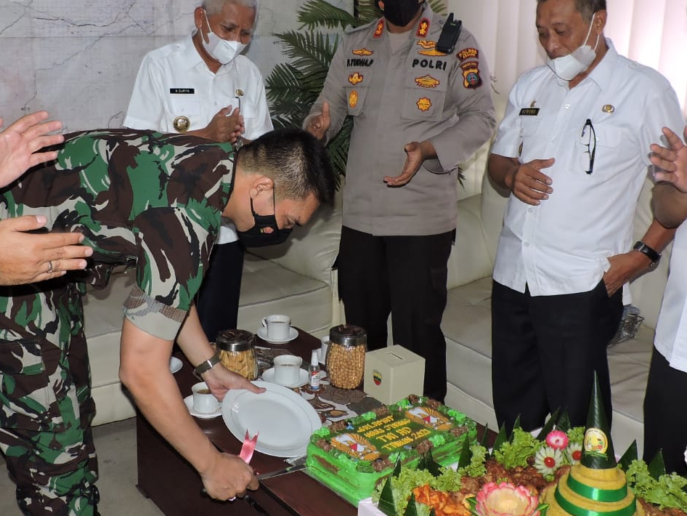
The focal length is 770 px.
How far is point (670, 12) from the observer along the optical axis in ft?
10.00

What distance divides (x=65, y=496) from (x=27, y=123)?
0.94 m

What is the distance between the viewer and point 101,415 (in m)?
2.81

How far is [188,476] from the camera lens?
7.22ft

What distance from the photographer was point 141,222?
1.47m

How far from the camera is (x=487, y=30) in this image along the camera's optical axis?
3.78m

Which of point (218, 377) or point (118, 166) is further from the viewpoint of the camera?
point (218, 377)

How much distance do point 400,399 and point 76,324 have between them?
84cm

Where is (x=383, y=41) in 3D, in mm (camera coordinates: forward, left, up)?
(2666, -138, 752)

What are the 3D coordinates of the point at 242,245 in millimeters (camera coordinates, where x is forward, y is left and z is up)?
(2787, 369, 47)

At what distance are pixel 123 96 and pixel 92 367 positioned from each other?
1.44m

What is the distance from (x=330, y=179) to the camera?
1.65m

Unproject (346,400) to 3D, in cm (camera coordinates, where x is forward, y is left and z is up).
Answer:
(204, 0, -37)

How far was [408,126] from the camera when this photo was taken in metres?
2.64

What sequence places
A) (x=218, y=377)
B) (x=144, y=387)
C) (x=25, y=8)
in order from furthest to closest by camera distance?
(x=25, y=8) > (x=218, y=377) > (x=144, y=387)

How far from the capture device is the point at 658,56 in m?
3.15

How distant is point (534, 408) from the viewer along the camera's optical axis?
237 cm

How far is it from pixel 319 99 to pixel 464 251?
39.4 inches

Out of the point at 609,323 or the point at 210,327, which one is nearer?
the point at 609,323

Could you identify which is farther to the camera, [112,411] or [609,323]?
[112,411]

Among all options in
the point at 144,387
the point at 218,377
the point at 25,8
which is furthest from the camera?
the point at 25,8

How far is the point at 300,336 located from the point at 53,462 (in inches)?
35.6

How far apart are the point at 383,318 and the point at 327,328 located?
0.66 m
